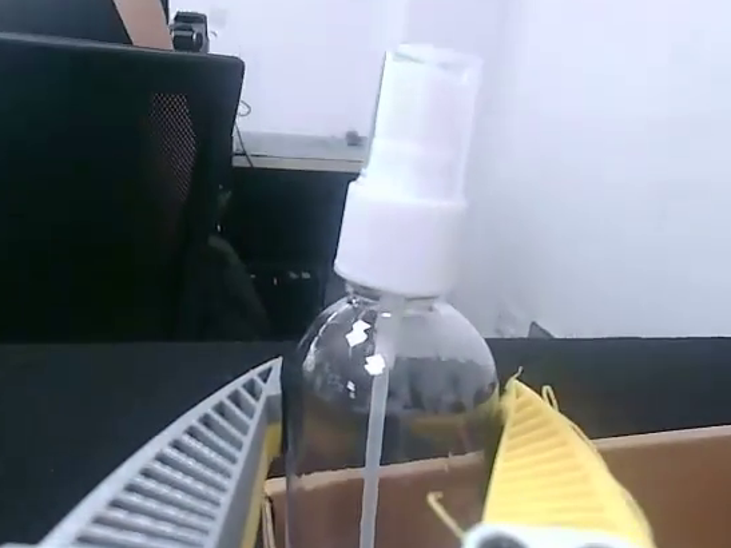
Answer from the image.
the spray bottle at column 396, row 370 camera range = 10.5cm
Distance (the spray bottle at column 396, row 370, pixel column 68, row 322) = 53.7cm
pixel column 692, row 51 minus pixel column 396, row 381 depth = 72.7cm
